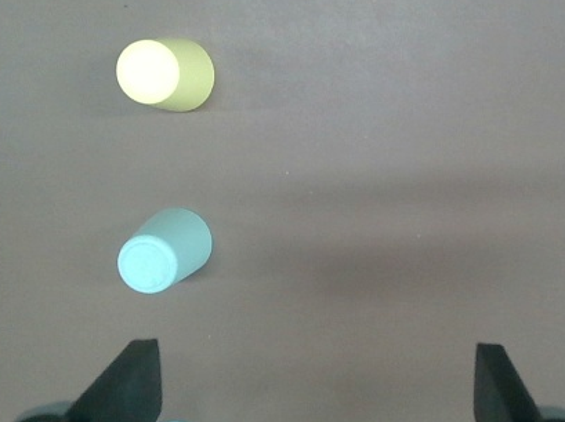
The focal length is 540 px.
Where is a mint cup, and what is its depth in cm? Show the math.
Pixel: (171, 244)
Opposite edges: (131, 286), (199, 218)
Span in pixels = √((199 − 131)² + (286 − 218)²) = 96 px
Real span ≈ 9.6 cm
Distance from the camera = focal length × real span ÷ span in pixels = 540 × 9.6 ÷ 96 = 54.0 cm
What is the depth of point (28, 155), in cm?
56.5
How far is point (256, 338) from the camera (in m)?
0.588
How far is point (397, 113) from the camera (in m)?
0.556
